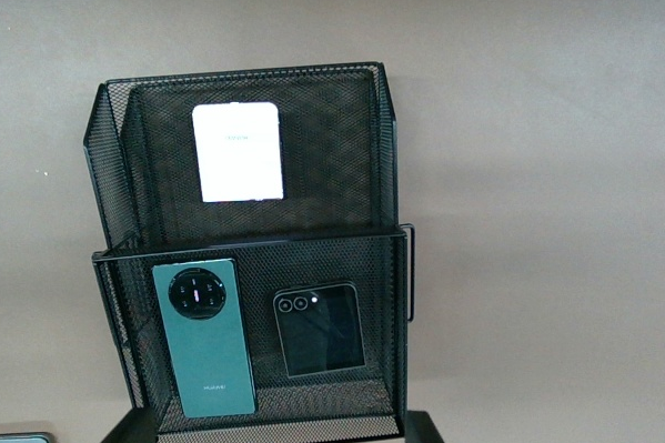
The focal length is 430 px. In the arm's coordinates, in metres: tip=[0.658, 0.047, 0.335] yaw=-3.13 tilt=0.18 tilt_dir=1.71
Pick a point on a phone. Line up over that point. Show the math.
Phone: at (197, 291)
Spot straight below the gripper: (292, 231)
Error right in the image ≈ -0.082 m
Error up in the image ≈ -0.025 m
Image right, in the arm's axes = (cos(yaw), sin(yaw)) = (cos(-3.13), sin(-3.13)) = (-1.000, -0.012)
Image up, in the arm's axes = (-sin(yaw), cos(yaw)) = (0.012, -1.000)
Move = error right * image right + error up * image up = -0.082 * (-1.000, -0.012) + (-0.025) * (0.012, -1.000) = (0.082, 0.026) m
Target = tip + move = (0.658, 0.047) + (0.082, 0.026) = (0.740, 0.073) m
Distance to move = sqrt(0.082^2 + 0.026^2) = 0.086 m
Lined up already (within 0.02 m)? 0.086 >= 0.02, so no
